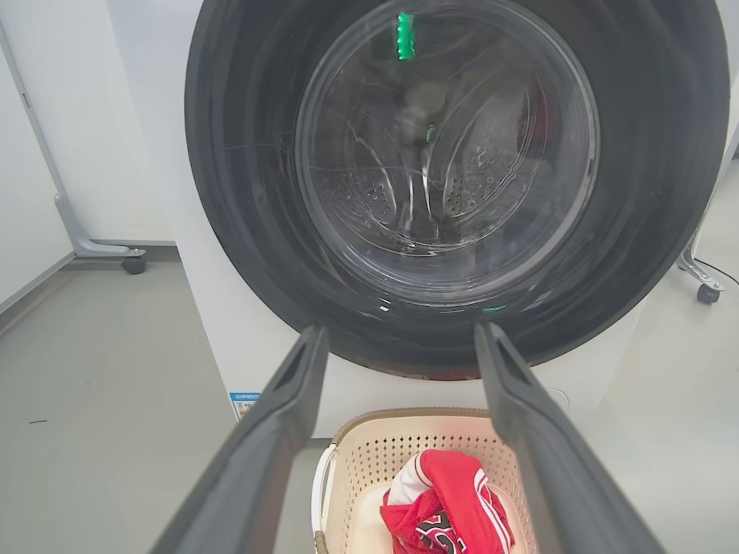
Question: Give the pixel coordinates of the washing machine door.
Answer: (641, 154)

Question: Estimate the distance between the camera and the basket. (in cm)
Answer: 49.5

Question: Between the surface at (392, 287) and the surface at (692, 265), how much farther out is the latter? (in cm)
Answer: 53.2

